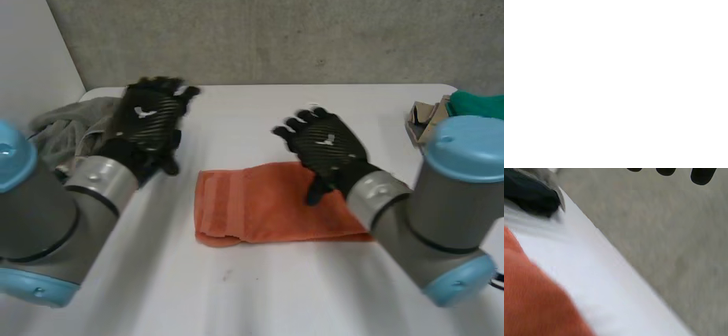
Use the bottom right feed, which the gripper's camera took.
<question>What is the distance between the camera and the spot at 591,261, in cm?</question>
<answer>51.9cm</answer>
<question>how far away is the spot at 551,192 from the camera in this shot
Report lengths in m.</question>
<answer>0.485m</answer>
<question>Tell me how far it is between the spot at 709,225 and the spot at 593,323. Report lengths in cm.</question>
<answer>42.5cm</answer>
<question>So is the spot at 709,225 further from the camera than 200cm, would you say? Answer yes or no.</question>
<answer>No</answer>
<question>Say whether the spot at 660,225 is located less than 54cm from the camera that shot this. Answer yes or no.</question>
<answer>No</answer>
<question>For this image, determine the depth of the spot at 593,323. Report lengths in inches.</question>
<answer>13.4in</answer>
